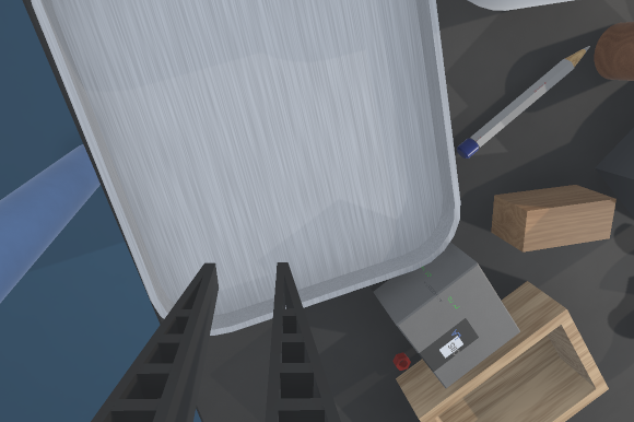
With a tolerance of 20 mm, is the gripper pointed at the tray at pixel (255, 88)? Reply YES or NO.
NO.
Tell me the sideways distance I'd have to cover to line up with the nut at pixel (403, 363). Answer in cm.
The arm's lateral step to align the jaws with the nut at pixel (403, 363) is 9.3 cm to the right.
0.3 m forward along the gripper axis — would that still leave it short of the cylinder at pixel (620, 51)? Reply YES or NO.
NO.
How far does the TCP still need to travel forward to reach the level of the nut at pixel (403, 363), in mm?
The remaining forward travel before the fingers are even with the nut at pixel (403, 363) is 77 mm.
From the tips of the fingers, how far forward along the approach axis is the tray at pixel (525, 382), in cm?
For the fingertips to be even with the tray at pixel (525, 382), the arm must advance 8.9 cm.
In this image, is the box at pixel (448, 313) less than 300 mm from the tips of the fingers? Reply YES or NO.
YES.
